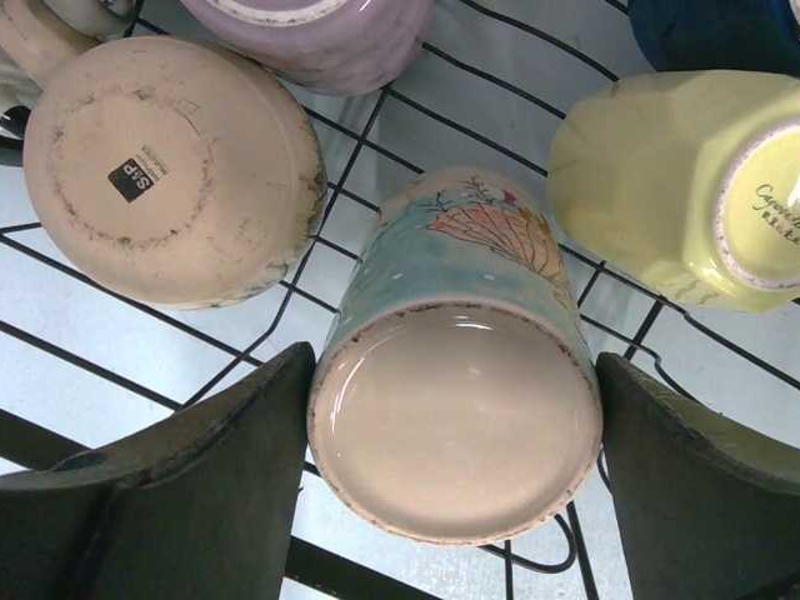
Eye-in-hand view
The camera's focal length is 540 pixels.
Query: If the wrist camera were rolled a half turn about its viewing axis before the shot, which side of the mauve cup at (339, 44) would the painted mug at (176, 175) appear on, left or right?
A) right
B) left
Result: A
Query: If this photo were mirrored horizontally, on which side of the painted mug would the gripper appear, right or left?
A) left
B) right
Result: A
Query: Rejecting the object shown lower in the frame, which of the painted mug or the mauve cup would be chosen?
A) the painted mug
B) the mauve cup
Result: B
